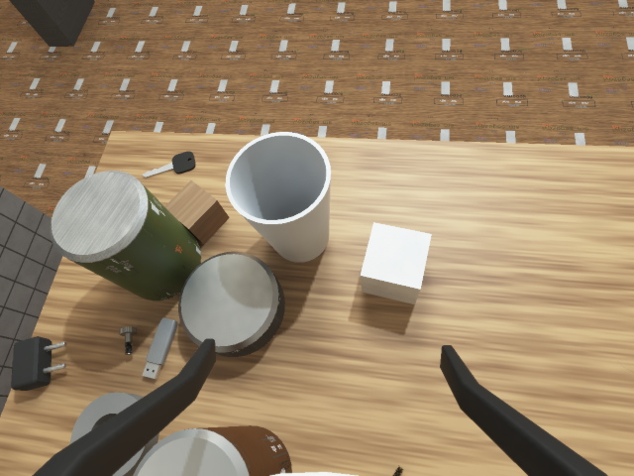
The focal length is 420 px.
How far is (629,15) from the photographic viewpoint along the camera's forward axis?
1.448 meters

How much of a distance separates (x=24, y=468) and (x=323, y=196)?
0.330 m

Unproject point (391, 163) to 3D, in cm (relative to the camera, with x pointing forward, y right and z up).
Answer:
(41.0, 7.4, 7.4)

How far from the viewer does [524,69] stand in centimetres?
141.1

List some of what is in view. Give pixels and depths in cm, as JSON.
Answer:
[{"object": "plug", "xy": [159, 347], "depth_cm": 35.6}, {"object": "cube", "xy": [394, 263], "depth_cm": 32.1}, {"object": "charger", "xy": [33, 363], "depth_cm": 35.2}, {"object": "bolt", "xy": [128, 337], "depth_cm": 36.2}, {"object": "can", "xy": [232, 303], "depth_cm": 33.6}, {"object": "cup", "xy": [283, 191], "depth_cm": 36.7}]

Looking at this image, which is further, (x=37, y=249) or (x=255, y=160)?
(x=37, y=249)

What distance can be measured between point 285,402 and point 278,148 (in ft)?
0.661

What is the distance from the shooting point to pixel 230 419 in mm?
334

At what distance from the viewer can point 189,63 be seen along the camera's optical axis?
1.621 m

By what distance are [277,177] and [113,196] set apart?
4.95 inches

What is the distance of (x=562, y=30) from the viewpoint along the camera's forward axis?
145.9cm

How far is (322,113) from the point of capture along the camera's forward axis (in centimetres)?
144.3

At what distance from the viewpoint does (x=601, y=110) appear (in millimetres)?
1311

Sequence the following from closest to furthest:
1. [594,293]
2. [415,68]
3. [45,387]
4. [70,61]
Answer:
[594,293]
[45,387]
[415,68]
[70,61]

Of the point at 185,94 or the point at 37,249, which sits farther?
the point at 185,94

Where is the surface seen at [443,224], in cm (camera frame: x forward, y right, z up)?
(37.8, 11.5, 1.2)

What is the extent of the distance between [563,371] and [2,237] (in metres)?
0.818

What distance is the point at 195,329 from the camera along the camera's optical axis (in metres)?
0.331
